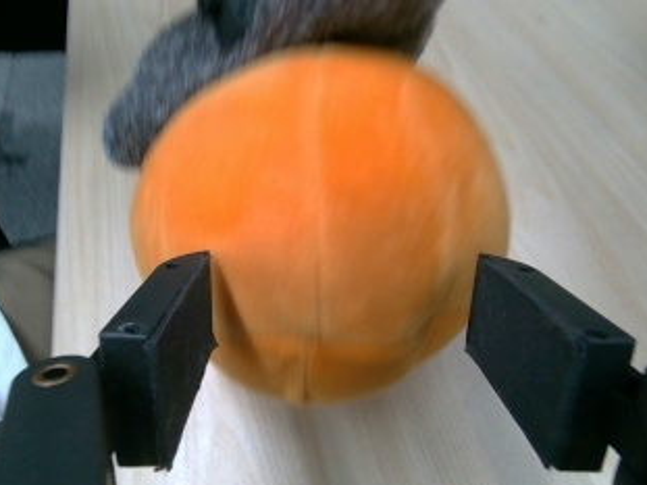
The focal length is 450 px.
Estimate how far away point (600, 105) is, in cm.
27.7
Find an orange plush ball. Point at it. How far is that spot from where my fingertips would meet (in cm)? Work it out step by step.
Where the fingertips would meet: at (333, 276), depth ≈ 11.2 cm
Orange plush ball: at (321, 173), depth ≈ 12.2 cm
Ahead = object depth − fingertip depth = 12.2 − 11.2 = 1.0 cm
Right of the fingertips ≈ -0.2 cm
Down from the fingertips ≈ -2.7 cm
Distance = √(ahead² + right² + down²) = √(1.0² + (-0.2)² + (-2.7)²) = 2.9 cm
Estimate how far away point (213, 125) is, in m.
0.135
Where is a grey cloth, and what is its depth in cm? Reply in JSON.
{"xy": [188, 57], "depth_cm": 16.4}
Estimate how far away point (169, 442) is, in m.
0.073
